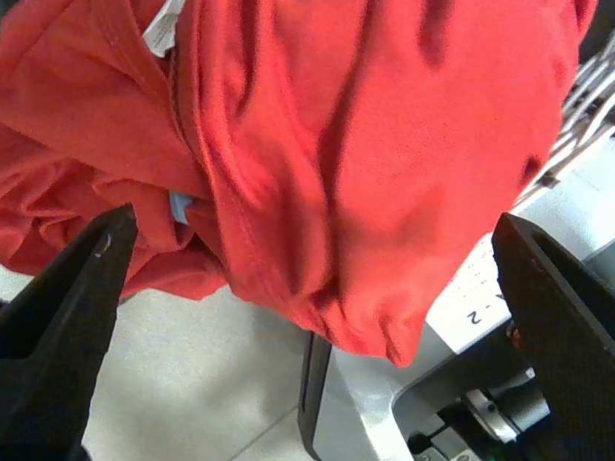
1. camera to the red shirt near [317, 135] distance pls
About 16.5 centimeters from the camera.
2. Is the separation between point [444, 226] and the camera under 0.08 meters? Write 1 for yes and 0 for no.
0
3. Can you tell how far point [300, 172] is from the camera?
Estimated at 16.4 centimeters.
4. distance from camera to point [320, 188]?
Roughly 16.9 centimeters from the viewpoint.
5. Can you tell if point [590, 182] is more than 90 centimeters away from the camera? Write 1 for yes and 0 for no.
0
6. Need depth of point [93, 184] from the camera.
Point [93, 184] sits about 18.0 centimeters away.
